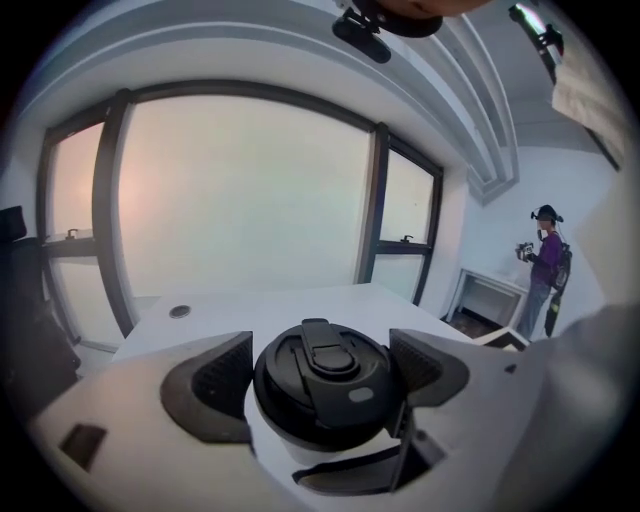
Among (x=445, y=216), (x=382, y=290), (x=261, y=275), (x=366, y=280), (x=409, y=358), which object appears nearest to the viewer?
(x=409, y=358)

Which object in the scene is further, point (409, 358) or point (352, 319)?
point (352, 319)

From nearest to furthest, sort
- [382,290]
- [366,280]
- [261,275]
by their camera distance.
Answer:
[382,290], [261,275], [366,280]

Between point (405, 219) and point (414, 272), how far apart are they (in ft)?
2.110

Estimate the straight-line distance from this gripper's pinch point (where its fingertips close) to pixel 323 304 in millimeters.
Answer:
461

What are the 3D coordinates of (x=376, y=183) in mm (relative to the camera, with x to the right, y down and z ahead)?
(379, -551, 1002)

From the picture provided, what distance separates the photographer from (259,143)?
70.7 centimetres

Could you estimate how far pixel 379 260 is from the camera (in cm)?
125.3

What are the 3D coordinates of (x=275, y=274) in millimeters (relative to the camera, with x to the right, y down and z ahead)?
(-310, 98, 931)

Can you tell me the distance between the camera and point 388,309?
537 millimetres

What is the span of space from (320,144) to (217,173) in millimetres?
653

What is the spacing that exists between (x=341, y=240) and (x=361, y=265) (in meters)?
0.263

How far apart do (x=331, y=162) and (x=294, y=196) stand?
354 mm

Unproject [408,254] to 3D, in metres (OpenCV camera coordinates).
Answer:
(0.861, -0.047, 1.434)

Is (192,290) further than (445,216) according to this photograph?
No

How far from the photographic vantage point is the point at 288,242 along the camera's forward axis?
922mm

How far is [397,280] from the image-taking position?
1448mm

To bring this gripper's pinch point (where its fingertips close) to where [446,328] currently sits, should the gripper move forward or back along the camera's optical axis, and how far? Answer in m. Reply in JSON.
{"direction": "forward", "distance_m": 0.306}

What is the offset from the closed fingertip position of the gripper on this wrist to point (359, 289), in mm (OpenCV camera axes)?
(158, 91, 587)

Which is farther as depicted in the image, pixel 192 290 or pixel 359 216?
pixel 359 216

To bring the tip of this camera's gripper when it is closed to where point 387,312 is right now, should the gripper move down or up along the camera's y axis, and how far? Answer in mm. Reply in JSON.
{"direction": "down", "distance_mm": 144}

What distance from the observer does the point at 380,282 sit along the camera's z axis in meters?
1.332

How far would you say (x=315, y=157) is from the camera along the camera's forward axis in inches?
33.87

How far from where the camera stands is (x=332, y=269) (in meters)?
1.100

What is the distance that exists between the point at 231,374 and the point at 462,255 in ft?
7.418

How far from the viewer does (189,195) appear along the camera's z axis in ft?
2.051

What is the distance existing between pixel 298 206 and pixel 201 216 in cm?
56.5
